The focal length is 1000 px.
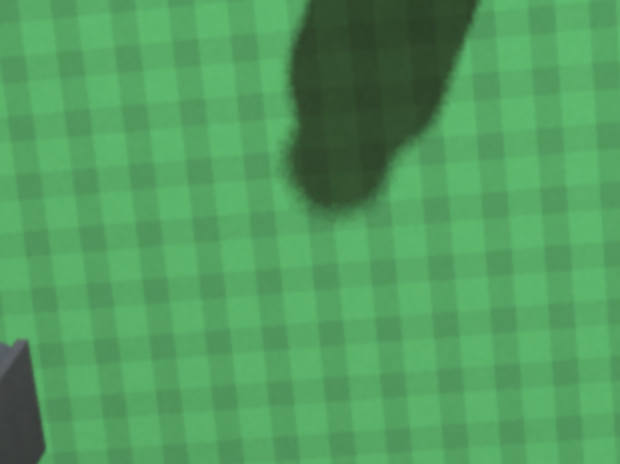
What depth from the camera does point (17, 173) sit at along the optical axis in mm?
310

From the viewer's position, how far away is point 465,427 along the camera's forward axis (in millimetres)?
300

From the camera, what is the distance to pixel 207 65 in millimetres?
300

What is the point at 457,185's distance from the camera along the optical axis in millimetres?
294

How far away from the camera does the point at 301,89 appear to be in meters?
0.297

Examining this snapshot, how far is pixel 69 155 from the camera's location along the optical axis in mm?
308
